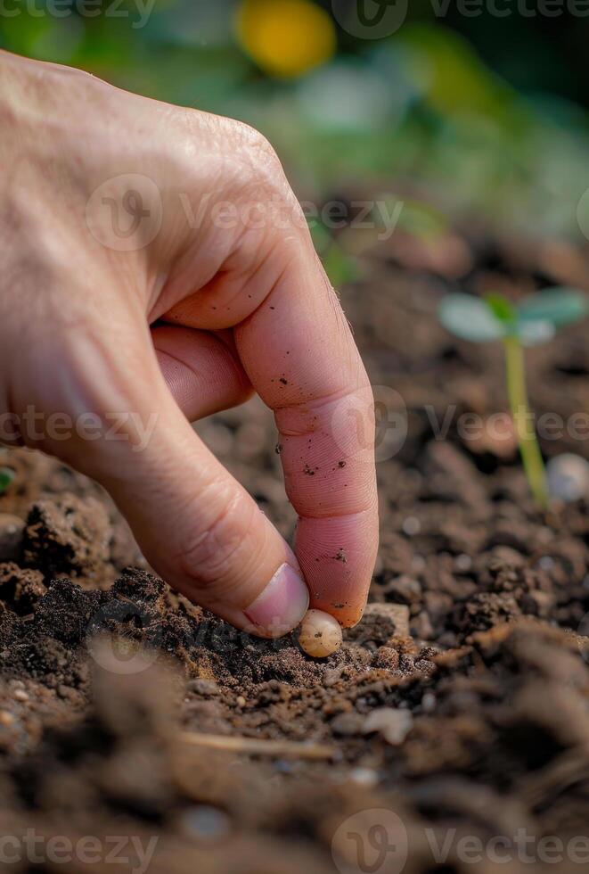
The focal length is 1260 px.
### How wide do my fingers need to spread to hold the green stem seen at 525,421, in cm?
About 0.4 cm, judging by the image.

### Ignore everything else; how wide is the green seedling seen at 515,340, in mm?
34 mm

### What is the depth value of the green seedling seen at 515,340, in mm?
I'd estimate 300 mm.

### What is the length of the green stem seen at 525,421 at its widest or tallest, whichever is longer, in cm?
4.2 cm or so.

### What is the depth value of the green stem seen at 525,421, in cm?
Approximately 30.1 cm.

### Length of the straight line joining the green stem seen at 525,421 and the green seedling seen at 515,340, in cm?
It's about 2.0 cm.

